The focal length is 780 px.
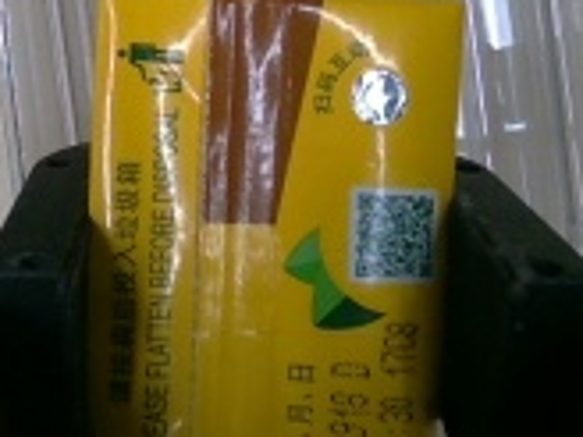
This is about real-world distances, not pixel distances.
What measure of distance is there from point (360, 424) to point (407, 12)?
0.044m

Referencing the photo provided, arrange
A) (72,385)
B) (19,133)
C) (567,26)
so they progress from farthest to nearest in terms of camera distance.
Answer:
(567,26)
(19,133)
(72,385)

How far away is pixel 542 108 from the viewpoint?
24.4 cm

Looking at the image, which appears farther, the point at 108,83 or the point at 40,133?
the point at 40,133

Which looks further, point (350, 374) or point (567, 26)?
point (567, 26)

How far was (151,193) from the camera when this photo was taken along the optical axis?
3.20 inches

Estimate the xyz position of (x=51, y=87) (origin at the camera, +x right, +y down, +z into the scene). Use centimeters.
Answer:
(-7.1, -3.9, 22.0)

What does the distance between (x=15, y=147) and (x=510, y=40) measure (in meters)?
0.152

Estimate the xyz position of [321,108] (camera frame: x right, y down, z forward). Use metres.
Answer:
(0.003, -0.012, 0.082)

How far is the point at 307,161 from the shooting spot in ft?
0.269

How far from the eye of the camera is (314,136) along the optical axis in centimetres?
8.2

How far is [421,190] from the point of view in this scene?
3.35 inches

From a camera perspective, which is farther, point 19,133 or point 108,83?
point 19,133

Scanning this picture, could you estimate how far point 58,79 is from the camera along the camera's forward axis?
22.0cm

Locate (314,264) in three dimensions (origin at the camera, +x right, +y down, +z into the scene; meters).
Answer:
(0.002, 0.005, 0.083)

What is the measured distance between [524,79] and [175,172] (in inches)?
7.26

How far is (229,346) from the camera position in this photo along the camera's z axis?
8.3cm

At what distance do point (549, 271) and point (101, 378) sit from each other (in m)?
0.046

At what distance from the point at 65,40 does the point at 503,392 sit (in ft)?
0.593

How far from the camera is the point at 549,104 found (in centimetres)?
24.5

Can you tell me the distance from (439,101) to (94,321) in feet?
0.143

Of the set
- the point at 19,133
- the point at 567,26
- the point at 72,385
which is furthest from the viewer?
the point at 567,26

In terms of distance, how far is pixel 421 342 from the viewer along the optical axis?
8.6 centimetres
